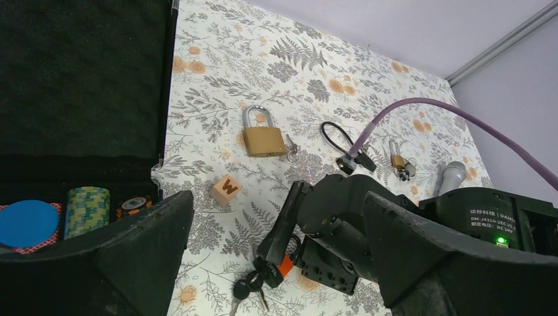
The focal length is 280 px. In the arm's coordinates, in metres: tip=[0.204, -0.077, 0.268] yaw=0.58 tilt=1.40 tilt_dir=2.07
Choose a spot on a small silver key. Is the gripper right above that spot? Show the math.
Small silver key: at (241, 291)
Where the gripper would land: (187, 265)
Gap right in the image ≈ 0.069 m
Gap up in the image ≈ -0.027 m
Image right, in the arm's axes = (cos(yaw), sin(yaw)) = (cos(0.58), sin(0.58)) = (0.836, 0.548)
Image up, in the arm's axes = (-sin(yaw), cos(yaw)) = (-0.548, 0.836)
Move = gap right × image right + gap up × image up = 0.069 × (0.836, 0.548) + (-0.027) × (-0.548, 0.836) = (0.072, 0.015) m
Target = tip + move = (0.204, -0.077) + (0.072, 0.015) = (0.276, -0.062) m
Length of the move = √(0.072² + 0.015²) = 0.074 m
Lined up (within 0.02 m)? 0.074 ≥ 0.02, so no
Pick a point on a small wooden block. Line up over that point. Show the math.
Small wooden block: at (227, 187)
Where the gripper would land: (187, 265)
Gap right in the image ≈ 0.033 m
Gap up in the image ≈ 0.102 m
Image right, in the arm's axes = (cos(yaw), sin(yaw)) = (cos(0.58), sin(0.58)) = (0.836, 0.548)
Image up, in the arm's axes = (-sin(yaw), cos(yaw)) = (-0.548, 0.836)
Move = gap right × image right + gap up × image up = 0.033 × (0.836, 0.548) + 0.102 × (-0.548, 0.836) = (-0.028, 0.103) m
Target = tip + move = (0.204, -0.077) + (-0.028, 0.103) = (0.176, 0.026) m
Length of the move = √((-0.028)² + 0.103²) = 0.107 m
Lined up already (within 0.02 m)? 0.107 ≥ 0.02, so no
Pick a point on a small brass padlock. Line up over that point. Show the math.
Small brass padlock: at (264, 141)
Where the gripper would land: (187, 265)
Gap right in the image ≈ 0.090 m
Gap up in the image ≈ 0.200 m
Image right, in the arm's axes = (cos(yaw), sin(yaw)) = (cos(0.58), sin(0.58)) = (0.836, 0.548)
Image up, in the arm's axes = (-sin(yaw), cos(yaw)) = (-0.548, 0.836)
Move = gap right × image right + gap up × image up = 0.090 × (0.836, 0.548) + 0.200 × (-0.548, 0.836) = (-0.034, 0.217) m
Target = tip + move = (0.204, -0.077) + (-0.034, 0.217) = (0.170, 0.140) m
Length of the move = √((-0.034)² + 0.217²) = 0.220 m
Lined up already (within 0.02 m)? 0.220 ≥ 0.02, so no
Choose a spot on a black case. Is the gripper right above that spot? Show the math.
Black case: at (86, 51)
Where the gripper would land: (187, 265)
Gap right in the image ≈ -0.144 m
Gap up in the image ≈ 0.159 m
Image right, in the arm's axes = (cos(yaw), sin(yaw)) = (cos(0.58), sin(0.58)) = (0.836, 0.548)
Image up, in the arm's axes = (-sin(yaw), cos(yaw)) = (-0.548, 0.836)
Move = gap right × image right + gap up × image up = -0.144 × (0.836, 0.548) + 0.159 × (-0.548, 0.836) = (-0.208, 0.054) m
Target = tip + move = (0.204, -0.077) + (-0.208, 0.054) = (-0.004, -0.023) m
Length of the move = √((-0.208)² + 0.054²) = 0.215 m
Lined up (within 0.02 m)? 0.215 ≥ 0.02, so no
